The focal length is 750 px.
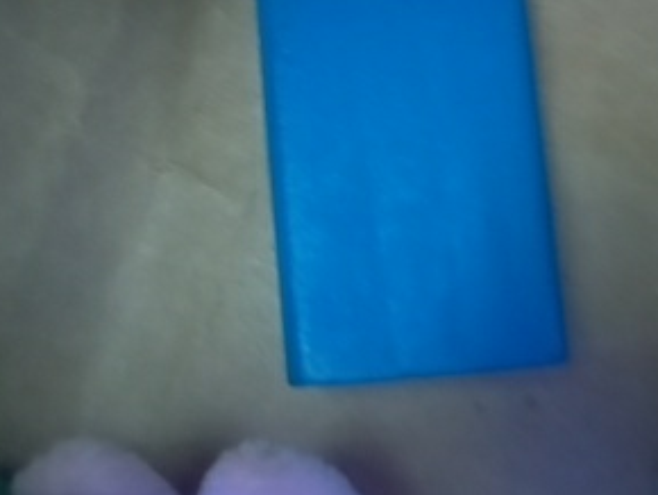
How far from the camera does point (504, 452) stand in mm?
86

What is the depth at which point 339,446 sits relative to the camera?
0.089 metres

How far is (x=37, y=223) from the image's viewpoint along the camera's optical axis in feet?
0.298

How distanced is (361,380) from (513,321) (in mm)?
17

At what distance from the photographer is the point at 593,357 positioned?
87mm

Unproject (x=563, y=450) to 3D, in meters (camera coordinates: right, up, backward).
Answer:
(0.028, -0.024, -0.085)

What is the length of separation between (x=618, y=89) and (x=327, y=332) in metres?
0.048

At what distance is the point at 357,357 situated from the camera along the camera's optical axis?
0.253 ft

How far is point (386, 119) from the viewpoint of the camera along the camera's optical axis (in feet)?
0.263

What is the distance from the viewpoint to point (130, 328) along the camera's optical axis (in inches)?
3.64

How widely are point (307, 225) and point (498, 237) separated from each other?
0.020 meters

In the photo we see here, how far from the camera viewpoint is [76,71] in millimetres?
92

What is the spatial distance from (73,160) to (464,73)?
0.153ft

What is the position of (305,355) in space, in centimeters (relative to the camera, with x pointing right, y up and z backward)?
(-0.3, -1.1, -7.8)

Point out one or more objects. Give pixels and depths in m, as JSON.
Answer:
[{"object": "blue block", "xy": [402, 98], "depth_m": 0.080}]
